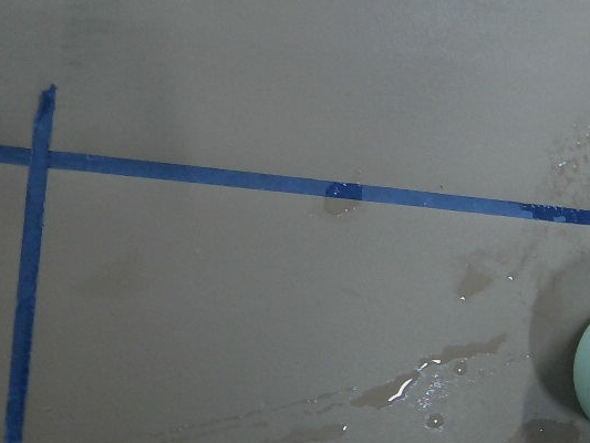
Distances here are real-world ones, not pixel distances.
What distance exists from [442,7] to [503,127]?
86 mm

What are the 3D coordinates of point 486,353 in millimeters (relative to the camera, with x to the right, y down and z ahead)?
(126, 87, 336)

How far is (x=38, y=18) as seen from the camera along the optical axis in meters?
0.289

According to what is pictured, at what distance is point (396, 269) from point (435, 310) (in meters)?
0.038

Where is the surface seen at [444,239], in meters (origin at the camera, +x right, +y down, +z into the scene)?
(0.096, 0.012, 0.329)

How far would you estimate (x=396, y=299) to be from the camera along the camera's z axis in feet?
1.069

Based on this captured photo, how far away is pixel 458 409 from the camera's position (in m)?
0.335

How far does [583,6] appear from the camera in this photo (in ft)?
1.108

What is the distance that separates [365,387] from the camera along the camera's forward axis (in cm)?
32.5

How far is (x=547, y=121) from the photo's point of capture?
337 millimetres

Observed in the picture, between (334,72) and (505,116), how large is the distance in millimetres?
116

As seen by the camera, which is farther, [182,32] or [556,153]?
[556,153]

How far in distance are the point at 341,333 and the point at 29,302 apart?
182 mm

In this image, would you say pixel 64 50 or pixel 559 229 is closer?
pixel 64 50

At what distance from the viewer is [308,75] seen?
312mm

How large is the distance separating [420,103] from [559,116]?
9.8cm

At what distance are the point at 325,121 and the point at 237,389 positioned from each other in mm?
172

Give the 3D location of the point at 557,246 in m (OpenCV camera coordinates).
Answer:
(0.176, 0.017, 0.341)

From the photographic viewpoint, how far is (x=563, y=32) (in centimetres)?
33.6

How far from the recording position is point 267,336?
314mm

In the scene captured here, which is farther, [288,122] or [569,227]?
[569,227]
